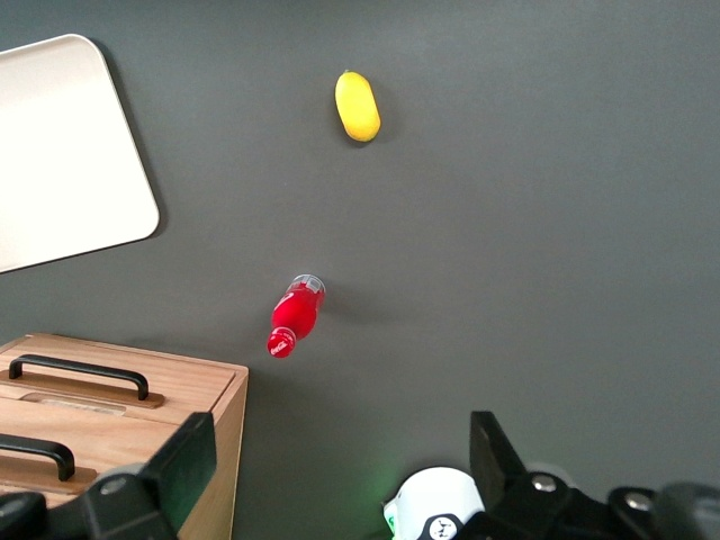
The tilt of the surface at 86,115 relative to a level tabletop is 1 degree.
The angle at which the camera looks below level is 76 degrees.
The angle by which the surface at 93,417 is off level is 88 degrees.
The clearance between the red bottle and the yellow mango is 19 centimetres.
